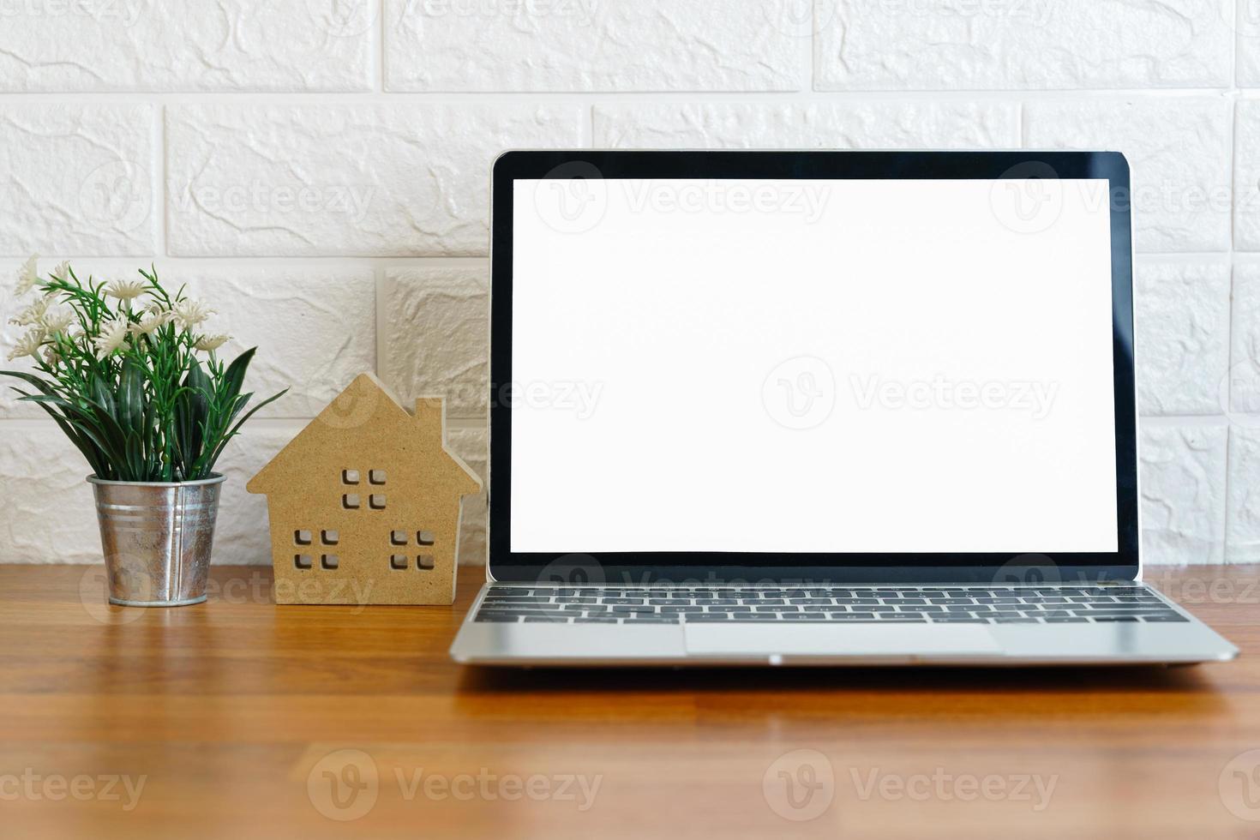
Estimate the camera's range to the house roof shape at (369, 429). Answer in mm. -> Roughly 548 mm.
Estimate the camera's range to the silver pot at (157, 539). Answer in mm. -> Roughly 548 mm.
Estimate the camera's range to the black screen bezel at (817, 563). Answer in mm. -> Roughly 544 mm.
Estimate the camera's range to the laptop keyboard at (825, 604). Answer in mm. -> Roughly 508 mm.
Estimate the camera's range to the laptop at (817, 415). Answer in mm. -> Roughly 551 mm.
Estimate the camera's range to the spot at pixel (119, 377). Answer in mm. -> Roughly 550 mm.
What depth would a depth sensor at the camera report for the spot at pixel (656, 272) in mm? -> Roughly 557 mm.
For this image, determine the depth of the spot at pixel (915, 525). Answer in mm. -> Roughly 546 mm.
